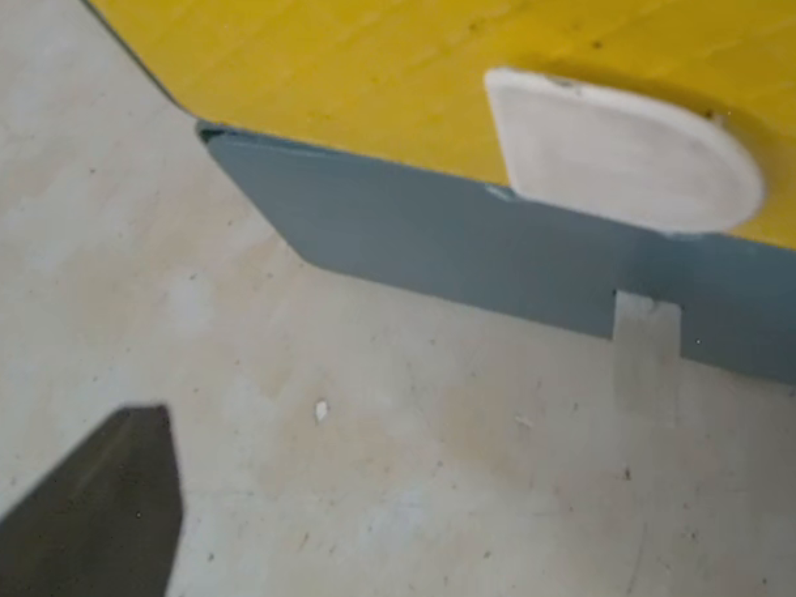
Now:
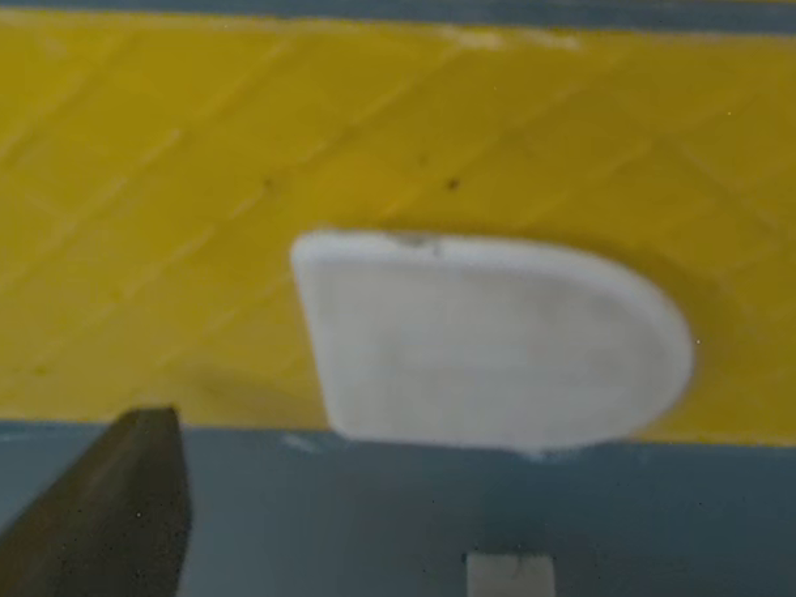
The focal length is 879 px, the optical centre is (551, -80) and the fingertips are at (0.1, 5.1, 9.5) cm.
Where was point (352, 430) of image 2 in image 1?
[526, 193]
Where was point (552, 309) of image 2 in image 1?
[658, 143]
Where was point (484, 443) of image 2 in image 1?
[618, 218]
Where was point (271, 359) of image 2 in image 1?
[473, 137]
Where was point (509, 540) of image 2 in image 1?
[652, 284]
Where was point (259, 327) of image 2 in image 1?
[466, 115]
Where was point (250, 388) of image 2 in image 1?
[460, 153]
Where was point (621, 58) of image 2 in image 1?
out of view
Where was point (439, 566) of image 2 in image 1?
[598, 293]
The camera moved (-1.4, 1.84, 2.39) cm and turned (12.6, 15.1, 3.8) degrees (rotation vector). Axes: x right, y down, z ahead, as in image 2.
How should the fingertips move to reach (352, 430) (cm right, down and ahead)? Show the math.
Same point in image 1: (526, 193)
Lens distortion: small
Corrected for the turn = (526, 193) rotated by (-12.6, -15.1, -3.8) degrees = (299, 453)
Shift in x = 299 - 352 = -53 px
Pixels from centre = 299 - 551 = -252 px
Depth = (focal length * move right - pixels from centre * move ahead) / shift = (879 * (-1.4) - (-252) * 2.39) / (-53) = (-1230.6 - (-602.28)) / (-53) = -628.32 / (-53) = 11.9 cm
Right of the camera ≈ -2.7 cm
Down from the camera ≈ 6.5 cm
Offset = (right, down, depth) - fingertips = (-2.7, 6.5, 11.9) - (0.1, 5.1, 9.5) = (-2.8, 1.4, 2.4) cm
Would the fingertips close on that exact spot? no
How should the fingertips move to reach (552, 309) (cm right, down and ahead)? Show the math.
Same point in image 1: (658, 143)
Lens distortion: small
Corrected for the turn = (658, 143) rotated by (-12.6, -15.1, -3.8) degrees = (446, 365)
Shift in x = 446 - 552 = -106 px
Pixels from centre = 446 - 551 = -105 px
Depth = (focal length * move right - pixels from centre * move ahead) / shift = (879 * (-1.4) - (-105) * 2.39) / (-106) = (-1230.6 - (-250.95)) / (-106) = -979.65 / (-106) = 9.2 cm
Right of the camera ≈ 0.0 cm
Down from the camera ≈ 3.8 cm
Offset = (right, down, depth) - fingertips = (0.0, 3.8, 9.2) - (0.1, 5.1, 9.5) = (-0.1, -1.3, -0.3) cm
Would the fingertips close on that exact spot? maybe
